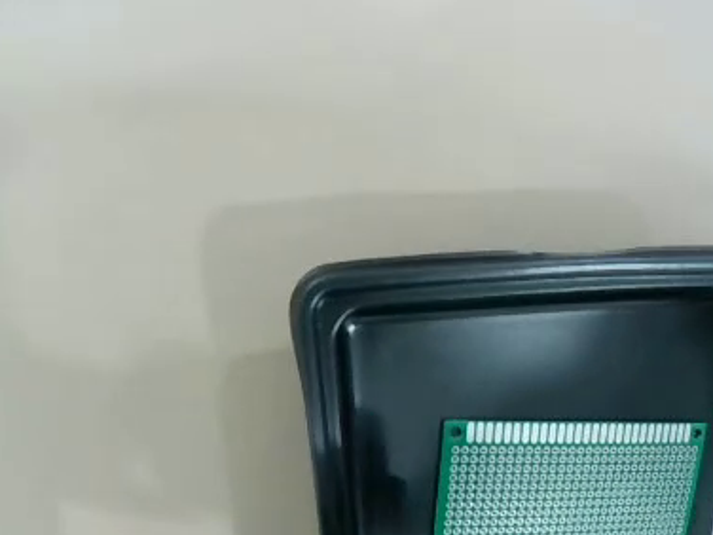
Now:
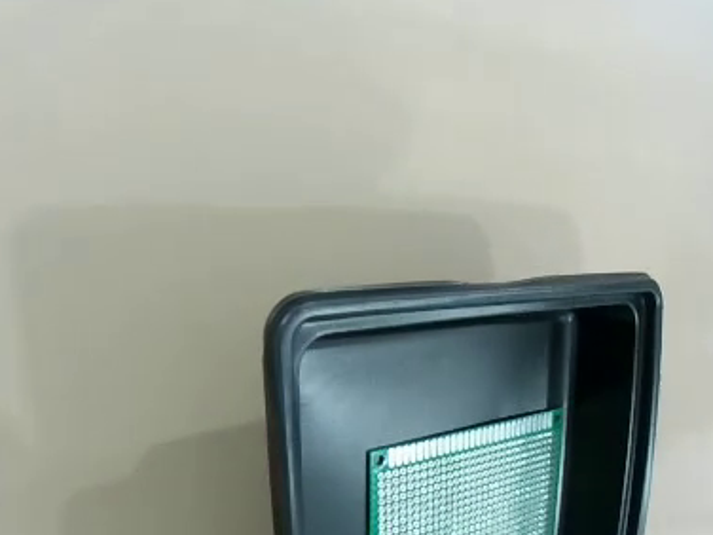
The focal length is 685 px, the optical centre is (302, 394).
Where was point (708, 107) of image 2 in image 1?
[624, 110]
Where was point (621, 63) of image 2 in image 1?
[369, 61]
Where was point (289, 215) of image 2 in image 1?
out of view
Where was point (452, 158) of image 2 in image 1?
out of view
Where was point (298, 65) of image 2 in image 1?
out of view
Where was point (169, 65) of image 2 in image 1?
out of view
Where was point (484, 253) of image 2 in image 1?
[44, 412]
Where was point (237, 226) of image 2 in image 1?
out of view
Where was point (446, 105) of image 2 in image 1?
out of view
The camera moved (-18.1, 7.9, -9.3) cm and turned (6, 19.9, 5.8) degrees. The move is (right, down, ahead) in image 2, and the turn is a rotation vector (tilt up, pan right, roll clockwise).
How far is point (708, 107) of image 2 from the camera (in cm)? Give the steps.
In image 1: (624, 110)
Lens distortion: too large to triangulate
Estimated depth ≈ 27.4 cm
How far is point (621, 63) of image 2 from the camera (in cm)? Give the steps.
In image 1: (369, 61)
Lens distortion: too large to triangulate
Estimated depth ≈ 24.7 cm
